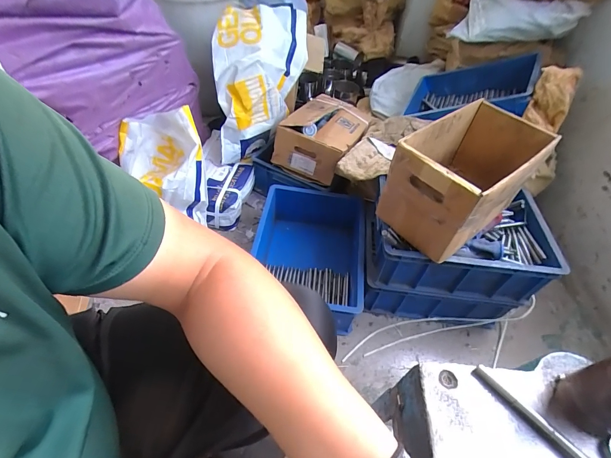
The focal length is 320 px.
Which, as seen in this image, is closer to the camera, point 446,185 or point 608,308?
point 446,185

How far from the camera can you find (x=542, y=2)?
1.00m

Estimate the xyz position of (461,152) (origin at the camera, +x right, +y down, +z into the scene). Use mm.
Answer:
(400, -197, 828)

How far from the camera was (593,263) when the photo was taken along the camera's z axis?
3.337ft

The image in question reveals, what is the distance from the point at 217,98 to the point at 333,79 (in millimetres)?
623

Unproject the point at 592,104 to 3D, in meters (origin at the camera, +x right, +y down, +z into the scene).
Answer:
(0.904, -0.393, 1.019)

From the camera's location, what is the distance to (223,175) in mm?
1068

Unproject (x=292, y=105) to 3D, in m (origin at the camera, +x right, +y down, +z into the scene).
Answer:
(-0.048, -0.471, 1.228)

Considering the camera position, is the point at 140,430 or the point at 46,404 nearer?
the point at 46,404

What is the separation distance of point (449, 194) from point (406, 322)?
0.45 meters

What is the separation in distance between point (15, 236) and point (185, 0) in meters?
1.29

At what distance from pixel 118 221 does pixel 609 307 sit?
1.24 metres

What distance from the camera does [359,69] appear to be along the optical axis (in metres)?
1.59

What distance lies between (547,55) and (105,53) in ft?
4.33

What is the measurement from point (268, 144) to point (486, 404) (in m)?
0.95

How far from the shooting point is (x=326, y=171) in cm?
97.6

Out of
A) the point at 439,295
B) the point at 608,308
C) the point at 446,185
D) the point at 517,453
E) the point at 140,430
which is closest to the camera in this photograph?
the point at 517,453

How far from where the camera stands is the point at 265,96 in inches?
39.59

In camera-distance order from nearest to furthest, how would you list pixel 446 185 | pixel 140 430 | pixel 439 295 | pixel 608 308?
pixel 140 430
pixel 446 185
pixel 439 295
pixel 608 308

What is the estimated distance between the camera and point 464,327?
0.87 meters

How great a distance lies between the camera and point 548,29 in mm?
1042

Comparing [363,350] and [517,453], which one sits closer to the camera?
[517,453]

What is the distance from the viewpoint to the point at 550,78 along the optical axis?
35.04 inches
